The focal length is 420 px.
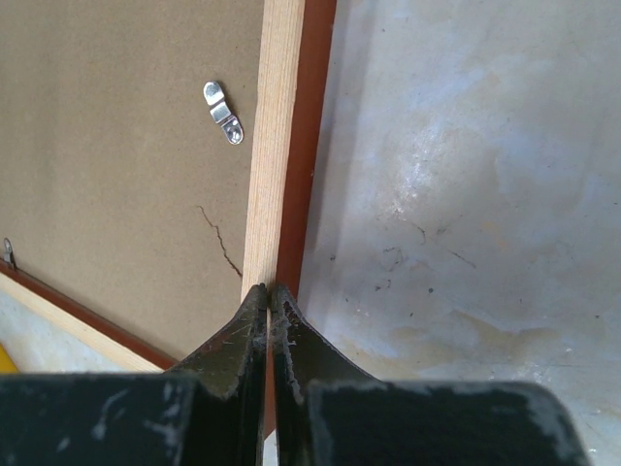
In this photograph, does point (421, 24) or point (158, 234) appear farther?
point (158, 234)

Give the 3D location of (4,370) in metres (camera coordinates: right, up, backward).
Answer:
(-0.242, -0.109, -0.312)

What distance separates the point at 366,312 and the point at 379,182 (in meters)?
0.047

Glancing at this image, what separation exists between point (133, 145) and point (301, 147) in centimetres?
9.4

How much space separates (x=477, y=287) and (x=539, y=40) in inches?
2.76

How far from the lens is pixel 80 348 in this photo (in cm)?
26.1

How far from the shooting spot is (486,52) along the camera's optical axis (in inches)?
4.58

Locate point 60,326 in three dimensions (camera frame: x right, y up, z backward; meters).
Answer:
(-0.153, -0.057, -0.245)

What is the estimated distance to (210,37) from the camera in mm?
155

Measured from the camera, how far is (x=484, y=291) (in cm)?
13.2

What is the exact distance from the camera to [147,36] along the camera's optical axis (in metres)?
0.170

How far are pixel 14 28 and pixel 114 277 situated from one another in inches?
5.66

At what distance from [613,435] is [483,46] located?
116mm

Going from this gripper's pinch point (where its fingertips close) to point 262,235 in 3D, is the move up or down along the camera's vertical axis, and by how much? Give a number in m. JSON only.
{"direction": "up", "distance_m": 0.021}

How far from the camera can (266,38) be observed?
12.7 centimetres

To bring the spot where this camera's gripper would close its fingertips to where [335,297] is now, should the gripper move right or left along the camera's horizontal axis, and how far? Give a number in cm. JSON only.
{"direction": "right", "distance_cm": 2.3}

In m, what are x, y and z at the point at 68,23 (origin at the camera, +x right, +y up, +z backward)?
(-0.115, 0.100, -0.191)

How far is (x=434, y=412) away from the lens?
32 millimetres

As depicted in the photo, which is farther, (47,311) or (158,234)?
(47,311)

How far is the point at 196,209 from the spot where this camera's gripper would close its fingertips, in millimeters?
57

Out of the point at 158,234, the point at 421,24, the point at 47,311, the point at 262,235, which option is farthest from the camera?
the point at 47,311

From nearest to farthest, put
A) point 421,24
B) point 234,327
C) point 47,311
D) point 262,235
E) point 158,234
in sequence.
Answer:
point 234,327 < point 421,24 < point 262,235 < point 158,234 < point 47,311

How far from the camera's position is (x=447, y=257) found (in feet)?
0.442

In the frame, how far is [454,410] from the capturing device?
33mm

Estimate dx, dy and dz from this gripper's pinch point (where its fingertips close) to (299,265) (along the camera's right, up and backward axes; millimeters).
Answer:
(9, 9, -11)

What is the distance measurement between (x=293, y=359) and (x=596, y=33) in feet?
0.344

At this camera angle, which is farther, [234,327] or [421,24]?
[421,24]
